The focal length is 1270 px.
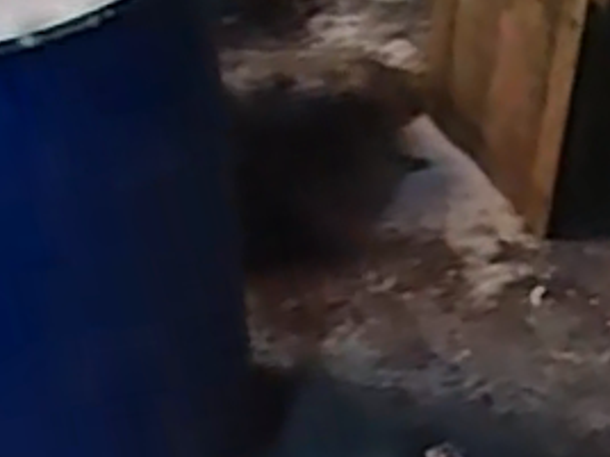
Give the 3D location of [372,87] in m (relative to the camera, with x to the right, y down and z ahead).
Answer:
(0.155, -0.324, 2.898)

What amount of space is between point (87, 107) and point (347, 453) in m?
0.700

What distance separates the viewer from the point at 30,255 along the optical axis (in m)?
1.601

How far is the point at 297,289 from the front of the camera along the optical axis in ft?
7.267

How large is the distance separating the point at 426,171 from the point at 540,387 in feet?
1.935

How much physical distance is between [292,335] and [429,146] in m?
0.654

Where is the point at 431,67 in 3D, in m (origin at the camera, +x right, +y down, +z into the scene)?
(0.284, -0.362, 2.821)

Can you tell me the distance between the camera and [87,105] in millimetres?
1489

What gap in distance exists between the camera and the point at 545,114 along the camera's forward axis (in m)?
2.416

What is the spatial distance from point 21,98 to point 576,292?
3.971 ft

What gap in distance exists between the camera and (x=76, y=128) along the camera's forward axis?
1.496 metres

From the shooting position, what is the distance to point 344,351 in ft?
7.323

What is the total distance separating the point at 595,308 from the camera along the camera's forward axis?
2239 mm

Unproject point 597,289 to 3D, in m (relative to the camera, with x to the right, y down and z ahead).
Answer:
(0.525, 0.111, 2.252)

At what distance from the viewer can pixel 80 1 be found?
132.6 centimetres

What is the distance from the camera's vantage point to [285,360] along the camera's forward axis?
2257 mm

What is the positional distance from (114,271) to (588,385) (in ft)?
2.717
